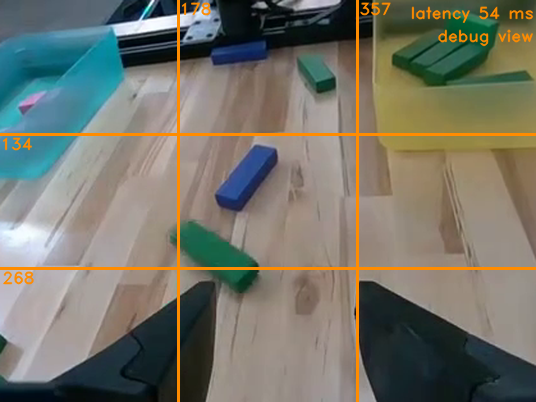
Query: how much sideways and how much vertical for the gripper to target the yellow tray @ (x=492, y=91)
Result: Right: 177 mm, up: 47 mm
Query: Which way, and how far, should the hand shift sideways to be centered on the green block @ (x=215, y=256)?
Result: Left: 39 mm
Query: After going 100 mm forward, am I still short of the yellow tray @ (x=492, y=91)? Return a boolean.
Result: True
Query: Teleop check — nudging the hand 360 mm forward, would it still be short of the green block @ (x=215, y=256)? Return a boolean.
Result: False
